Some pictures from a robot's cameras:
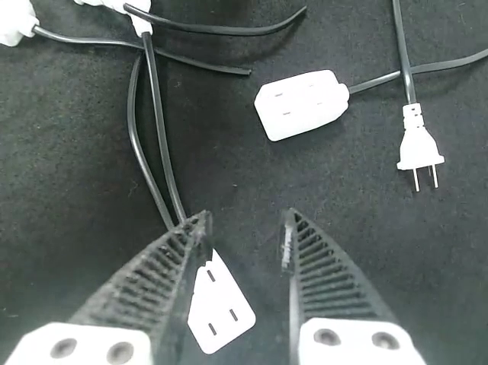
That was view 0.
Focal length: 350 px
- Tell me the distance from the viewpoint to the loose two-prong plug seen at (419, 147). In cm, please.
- The range from the camera to the loose two-prong plug seen at (419, 147) is 21.2 cm.
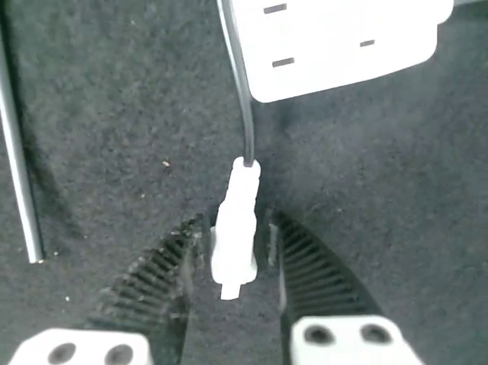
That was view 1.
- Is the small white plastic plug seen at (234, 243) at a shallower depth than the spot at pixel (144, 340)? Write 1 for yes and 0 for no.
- 0
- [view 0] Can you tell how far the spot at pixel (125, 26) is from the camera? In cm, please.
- Looking through the camera, the spot at pixel (125, 26) is about 21.6 cm away.
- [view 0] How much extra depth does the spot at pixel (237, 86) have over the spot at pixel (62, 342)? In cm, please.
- From the camera, the spot at pixel (237, 86) is more distant than the spot at pixel (62, 342) by 14.1 cm.
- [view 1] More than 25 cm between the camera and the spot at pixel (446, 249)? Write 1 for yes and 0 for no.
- 0
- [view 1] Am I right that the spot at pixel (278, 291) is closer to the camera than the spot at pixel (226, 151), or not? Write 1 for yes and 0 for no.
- 0
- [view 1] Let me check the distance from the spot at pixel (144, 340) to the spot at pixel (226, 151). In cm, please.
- As the crow flies, the spot at pixel (144, 340) to the spot at pixel (226, 151) is 6.3 cm.
